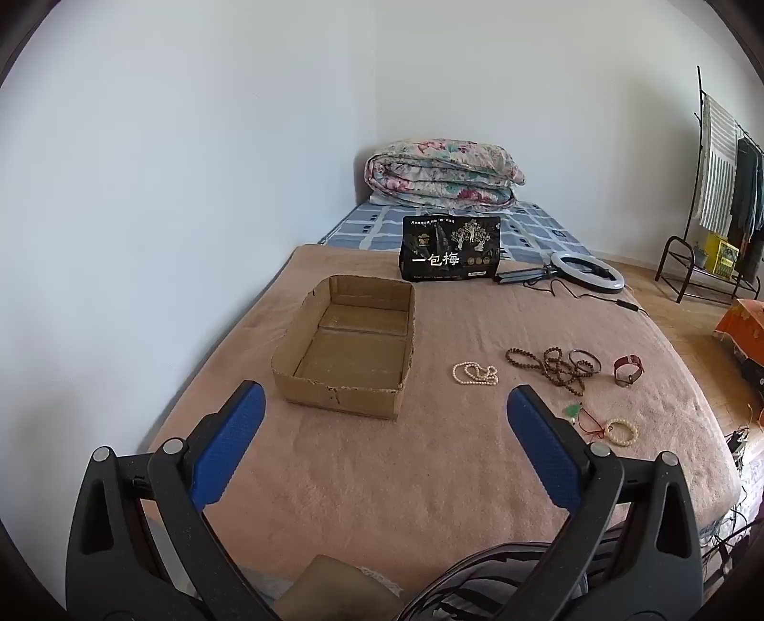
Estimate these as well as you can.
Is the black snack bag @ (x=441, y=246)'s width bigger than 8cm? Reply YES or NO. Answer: YES
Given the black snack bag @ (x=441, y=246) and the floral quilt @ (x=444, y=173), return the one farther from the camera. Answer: The floral quilt
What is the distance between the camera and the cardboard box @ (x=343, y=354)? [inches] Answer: 17.8in
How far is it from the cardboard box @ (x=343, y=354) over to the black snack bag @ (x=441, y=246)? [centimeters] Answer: 34.0cm
